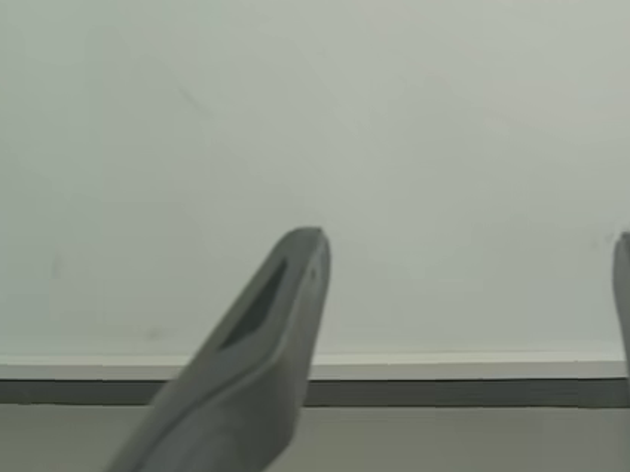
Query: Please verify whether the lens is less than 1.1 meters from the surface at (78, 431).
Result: yes
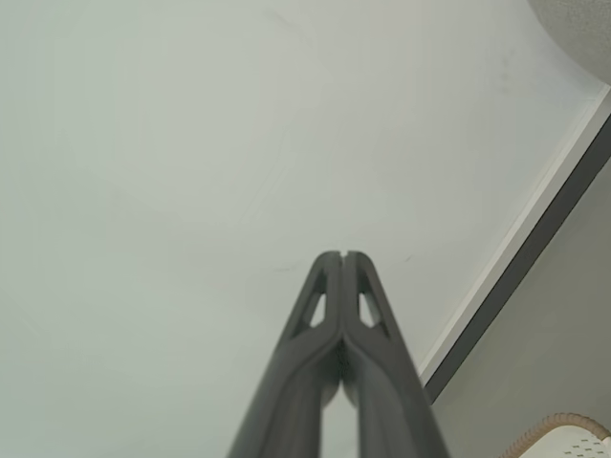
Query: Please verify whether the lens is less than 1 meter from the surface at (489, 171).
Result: yes
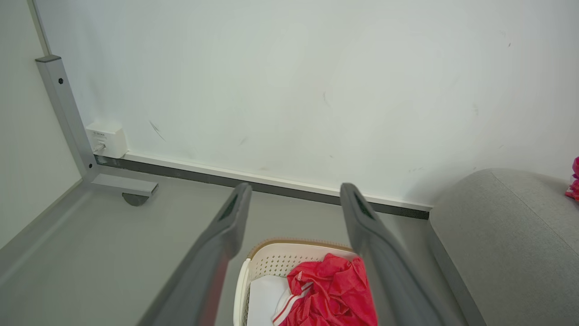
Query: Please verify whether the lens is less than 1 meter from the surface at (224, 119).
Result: yes
